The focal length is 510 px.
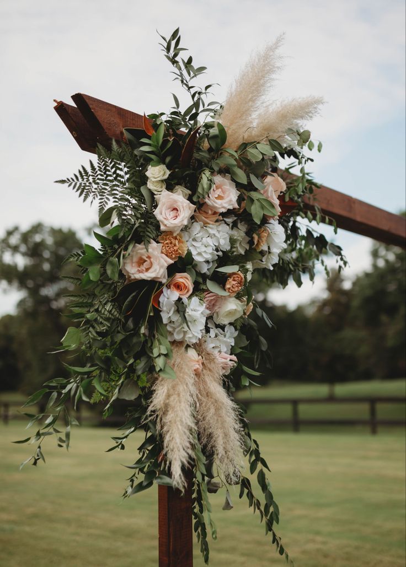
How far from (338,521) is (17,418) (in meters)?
15.8

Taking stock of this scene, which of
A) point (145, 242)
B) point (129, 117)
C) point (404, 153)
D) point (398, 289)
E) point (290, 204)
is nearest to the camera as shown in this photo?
point (145, 242)

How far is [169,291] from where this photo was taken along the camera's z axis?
5.43 feet

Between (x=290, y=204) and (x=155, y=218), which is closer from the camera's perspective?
(x=155, y=218)

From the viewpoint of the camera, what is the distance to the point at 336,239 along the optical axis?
9.47 feet

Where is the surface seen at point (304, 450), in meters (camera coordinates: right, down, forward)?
(1.74, 2.86, 8.70)

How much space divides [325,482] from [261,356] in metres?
4.58

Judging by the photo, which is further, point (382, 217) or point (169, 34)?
point (382, 217)

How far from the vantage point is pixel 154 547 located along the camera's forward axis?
3.83m

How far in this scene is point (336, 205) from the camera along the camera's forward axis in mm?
3088

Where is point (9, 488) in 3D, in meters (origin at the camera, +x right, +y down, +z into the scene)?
(-2.28, 2.42, 5.99)

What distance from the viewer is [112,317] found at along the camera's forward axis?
167 cm

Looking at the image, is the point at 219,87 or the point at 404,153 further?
the point at 404,153

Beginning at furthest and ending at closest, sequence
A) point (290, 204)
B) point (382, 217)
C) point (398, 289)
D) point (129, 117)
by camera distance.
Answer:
point (398, 289) → point (382, 217) → point (290, 204) → point (129, 117)

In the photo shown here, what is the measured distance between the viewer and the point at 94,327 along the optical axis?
64.8 inches

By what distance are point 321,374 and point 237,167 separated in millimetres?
27124

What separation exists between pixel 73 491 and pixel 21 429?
8.83 metres

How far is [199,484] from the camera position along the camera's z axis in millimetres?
1646

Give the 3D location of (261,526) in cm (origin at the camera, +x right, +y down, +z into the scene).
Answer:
(51, 212, 443)

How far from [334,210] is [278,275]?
23.2 inches

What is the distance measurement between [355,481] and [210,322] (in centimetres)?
513

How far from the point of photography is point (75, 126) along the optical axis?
6.10 feet

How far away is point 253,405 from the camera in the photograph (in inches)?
802
